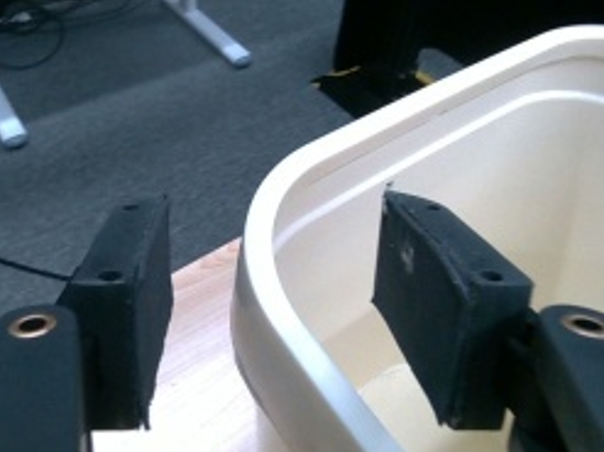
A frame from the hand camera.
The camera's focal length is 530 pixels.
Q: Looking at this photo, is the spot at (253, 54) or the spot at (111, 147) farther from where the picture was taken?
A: spot at (253, 54)
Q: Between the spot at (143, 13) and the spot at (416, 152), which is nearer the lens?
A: spot at (416, 152)
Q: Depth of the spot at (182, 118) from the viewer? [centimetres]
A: 150
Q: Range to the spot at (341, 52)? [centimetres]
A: 161
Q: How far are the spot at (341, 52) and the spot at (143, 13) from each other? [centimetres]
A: 77
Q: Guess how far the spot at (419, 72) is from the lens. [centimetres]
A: 164
